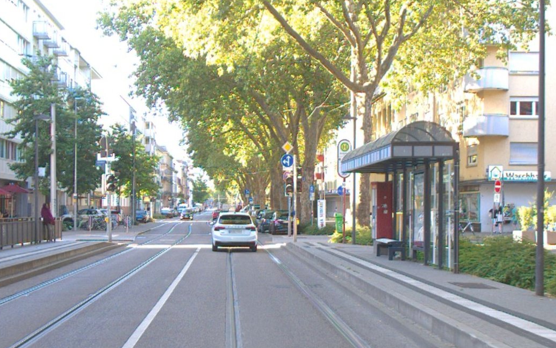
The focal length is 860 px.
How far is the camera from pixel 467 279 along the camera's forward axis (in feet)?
50.8

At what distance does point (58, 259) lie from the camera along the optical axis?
2360 cm

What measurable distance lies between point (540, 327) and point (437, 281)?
589 centimetres

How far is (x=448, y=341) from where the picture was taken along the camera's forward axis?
30.2ft

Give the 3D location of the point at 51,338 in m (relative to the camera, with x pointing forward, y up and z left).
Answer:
(10.35, -1.89, 2.75)

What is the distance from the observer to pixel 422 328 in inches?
402

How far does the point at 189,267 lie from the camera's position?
2241 centimetres

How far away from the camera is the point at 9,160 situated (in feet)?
208

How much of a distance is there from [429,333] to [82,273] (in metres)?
12.7

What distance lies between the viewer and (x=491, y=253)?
18.0 meters

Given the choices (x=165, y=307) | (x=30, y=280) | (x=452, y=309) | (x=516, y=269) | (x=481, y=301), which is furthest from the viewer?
(x=30, y=280)

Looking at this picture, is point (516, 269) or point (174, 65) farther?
point (174, 65)

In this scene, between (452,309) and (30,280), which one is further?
(30,280)

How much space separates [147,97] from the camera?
64044mm

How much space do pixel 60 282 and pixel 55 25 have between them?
6520cm

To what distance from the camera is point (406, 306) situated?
1180cm

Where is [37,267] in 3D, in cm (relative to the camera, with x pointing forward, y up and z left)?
(2089, -217, 588)

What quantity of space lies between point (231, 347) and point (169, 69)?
42.2 meters

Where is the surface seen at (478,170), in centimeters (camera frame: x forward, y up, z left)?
(5613, 21, -1289)

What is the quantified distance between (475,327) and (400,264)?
423 inches

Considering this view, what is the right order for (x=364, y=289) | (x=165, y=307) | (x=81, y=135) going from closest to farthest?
1. (x=165, y=307)
2. (x=364, y=289)
3. (x=81, y=135)

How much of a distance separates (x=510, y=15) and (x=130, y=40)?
81.6 ft

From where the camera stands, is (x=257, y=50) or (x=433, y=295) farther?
(x=257, y=50)
